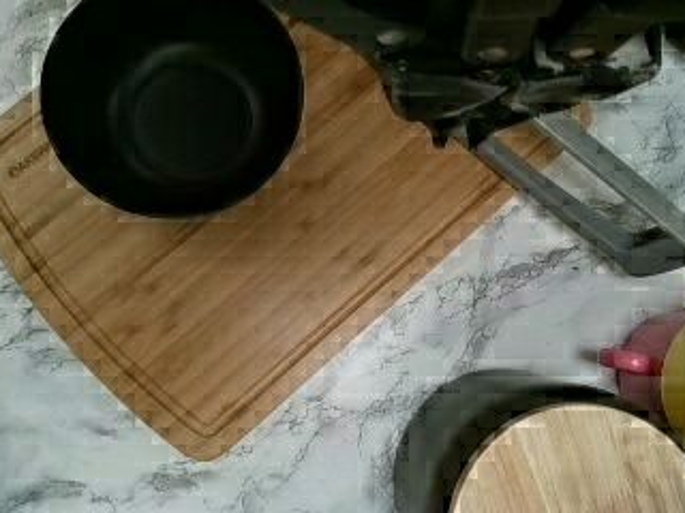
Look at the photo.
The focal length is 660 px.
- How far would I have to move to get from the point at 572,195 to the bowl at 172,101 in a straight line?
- roughly 31.2 cm
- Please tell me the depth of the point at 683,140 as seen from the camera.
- roughly 53.3 cm
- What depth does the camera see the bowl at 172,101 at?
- roughly 49.0 cm
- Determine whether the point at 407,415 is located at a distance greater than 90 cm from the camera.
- no
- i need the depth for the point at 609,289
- roughly 51.9 cm
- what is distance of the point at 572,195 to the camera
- roughly 50.9 cm
